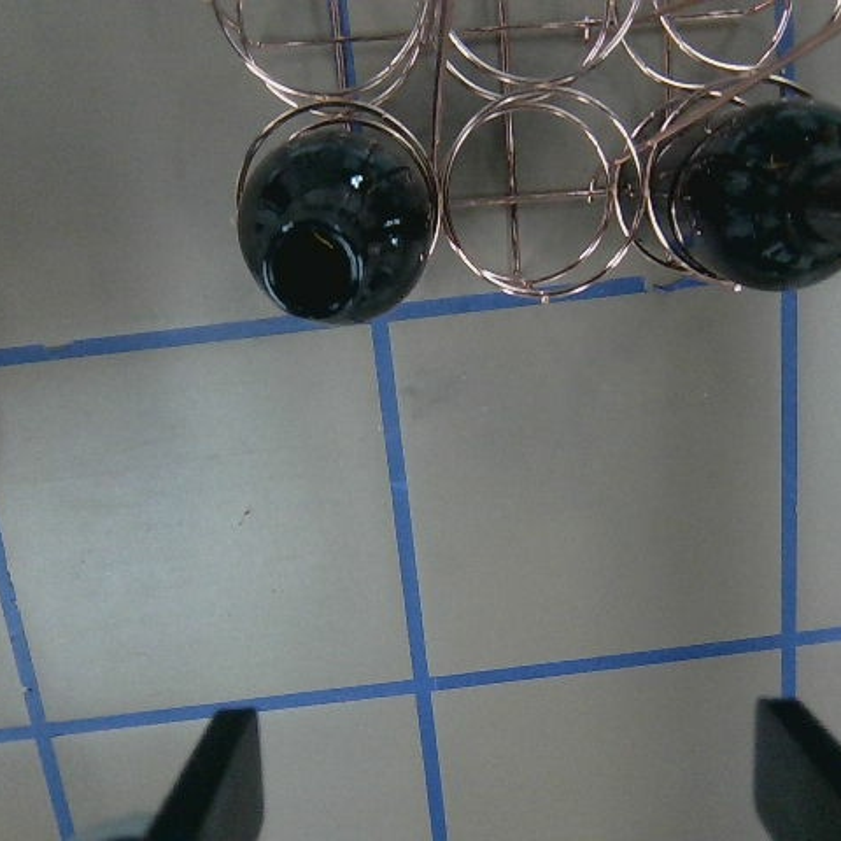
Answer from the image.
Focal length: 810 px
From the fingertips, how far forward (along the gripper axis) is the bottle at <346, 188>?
12.2 centimetres
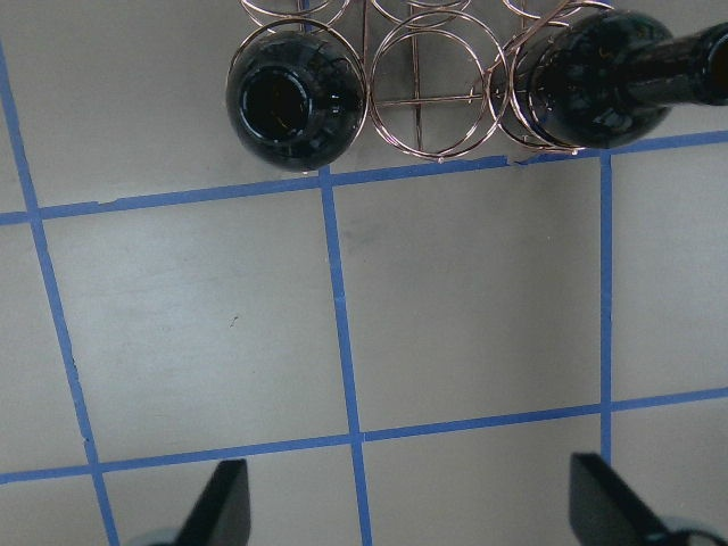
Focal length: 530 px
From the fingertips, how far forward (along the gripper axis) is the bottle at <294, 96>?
3.3 centimetres
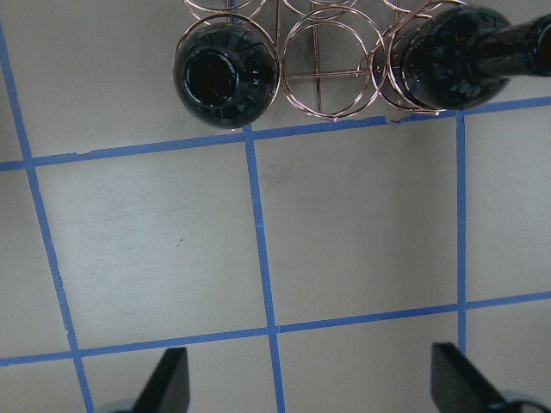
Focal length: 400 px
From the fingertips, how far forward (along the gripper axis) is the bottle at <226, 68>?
3.3 centimetres
